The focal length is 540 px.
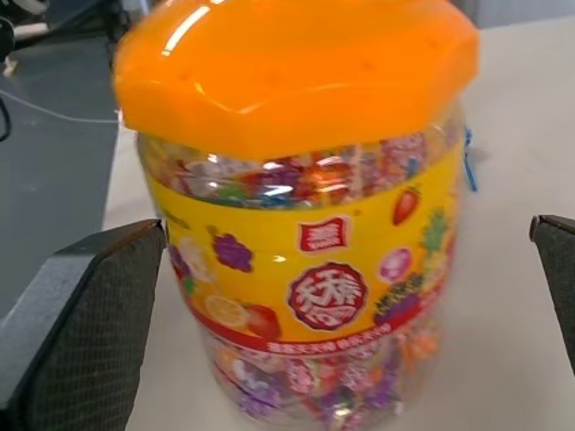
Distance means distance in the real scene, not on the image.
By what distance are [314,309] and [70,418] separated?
0.140 m

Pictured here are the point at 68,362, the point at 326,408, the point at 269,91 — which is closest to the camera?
the point at 68,362

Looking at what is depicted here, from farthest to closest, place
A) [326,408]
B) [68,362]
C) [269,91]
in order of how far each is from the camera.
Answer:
[326,408], [269,91], [68,362]

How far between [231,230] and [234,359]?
7.9cm

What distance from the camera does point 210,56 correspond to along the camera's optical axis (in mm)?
168

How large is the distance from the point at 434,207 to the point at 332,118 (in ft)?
0.200

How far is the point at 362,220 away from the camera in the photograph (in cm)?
18.1

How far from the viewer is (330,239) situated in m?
0.182

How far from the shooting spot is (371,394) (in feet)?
0.821

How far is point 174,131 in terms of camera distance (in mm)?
176

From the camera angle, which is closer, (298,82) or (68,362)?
(68,362)

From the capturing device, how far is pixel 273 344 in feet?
0.693

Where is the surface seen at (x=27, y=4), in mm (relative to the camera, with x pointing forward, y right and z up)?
(393, -188, 153)

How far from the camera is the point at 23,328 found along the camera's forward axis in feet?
0.208

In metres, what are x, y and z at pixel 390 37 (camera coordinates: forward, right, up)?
(0.169, 0.033, 0.058)

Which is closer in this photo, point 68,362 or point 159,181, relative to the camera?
point 68,362

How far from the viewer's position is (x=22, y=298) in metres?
0.069

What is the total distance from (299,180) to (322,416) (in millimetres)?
132

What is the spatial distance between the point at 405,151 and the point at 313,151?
33mm

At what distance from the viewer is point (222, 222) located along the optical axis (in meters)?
0.182

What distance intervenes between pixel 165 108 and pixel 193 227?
0.141 ft

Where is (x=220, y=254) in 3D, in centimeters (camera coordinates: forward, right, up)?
(19.1, -2.4, -1.4)

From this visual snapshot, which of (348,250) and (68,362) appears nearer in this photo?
(68,362)
